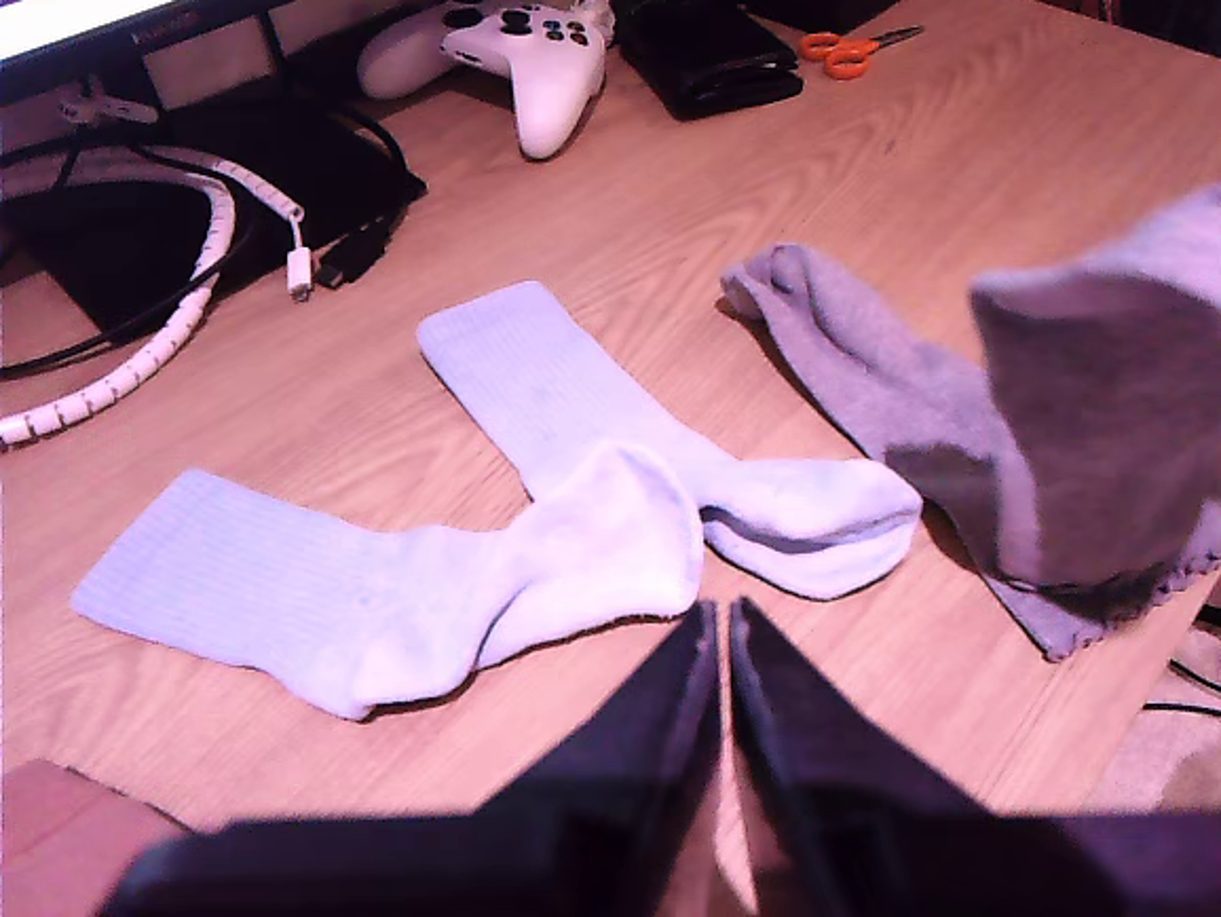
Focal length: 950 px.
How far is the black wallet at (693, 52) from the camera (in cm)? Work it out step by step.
True size ~ 9.3 cm
Edge pixels: (633, 65), (774, 36)
Size in pixels = sqrt((774 - 633)**2 + (65 - 36)**2) = 144 px
Depth = focal length * true size / size in pixels = 950 * 9.3 / 144 = 61.4 cm
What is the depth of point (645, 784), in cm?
8.5
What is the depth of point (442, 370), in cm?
43.1
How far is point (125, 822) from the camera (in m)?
0.286
